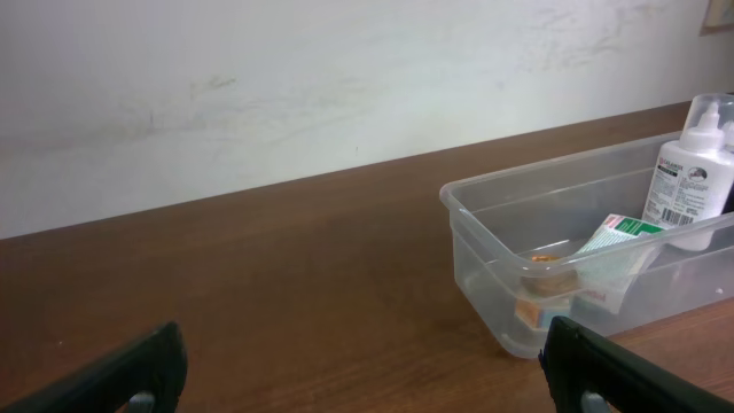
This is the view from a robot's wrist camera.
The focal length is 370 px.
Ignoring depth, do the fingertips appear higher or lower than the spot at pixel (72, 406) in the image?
higher
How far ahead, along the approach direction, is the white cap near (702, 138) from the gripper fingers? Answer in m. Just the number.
0.25
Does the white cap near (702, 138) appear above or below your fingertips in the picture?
above
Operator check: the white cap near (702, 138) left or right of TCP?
right
